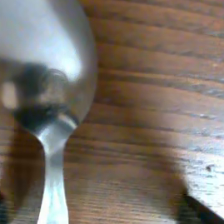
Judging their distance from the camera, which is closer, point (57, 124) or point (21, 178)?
point (57, 124)

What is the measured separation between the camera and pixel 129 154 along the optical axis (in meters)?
0.09

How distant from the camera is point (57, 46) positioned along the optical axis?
0.07 metres

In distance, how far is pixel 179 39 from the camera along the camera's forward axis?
76 mm

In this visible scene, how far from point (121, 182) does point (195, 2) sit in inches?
2.36

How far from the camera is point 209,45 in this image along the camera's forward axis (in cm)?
7.7

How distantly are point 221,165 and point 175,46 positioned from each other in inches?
1.71

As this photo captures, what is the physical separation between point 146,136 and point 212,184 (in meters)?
0.03

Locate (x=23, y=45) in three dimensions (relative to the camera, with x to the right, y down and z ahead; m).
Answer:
(-0.022, -0.016, 0.064)

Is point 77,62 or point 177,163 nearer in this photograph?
point 77,62

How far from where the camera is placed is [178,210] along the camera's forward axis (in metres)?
0.10

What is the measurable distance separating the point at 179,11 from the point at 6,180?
0.08 m

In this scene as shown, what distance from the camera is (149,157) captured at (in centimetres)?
9.0

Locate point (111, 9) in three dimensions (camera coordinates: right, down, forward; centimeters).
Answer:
(0.0, -2.7, 7.3)

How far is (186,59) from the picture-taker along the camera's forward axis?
7.8 cm

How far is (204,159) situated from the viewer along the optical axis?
0.09 meters

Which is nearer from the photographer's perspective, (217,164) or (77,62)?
(77,62)

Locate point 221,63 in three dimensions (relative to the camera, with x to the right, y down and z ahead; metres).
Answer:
(0.031, -0.014, 0.079)

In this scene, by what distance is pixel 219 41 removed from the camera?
0.08 m

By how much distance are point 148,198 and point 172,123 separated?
0.097 feet
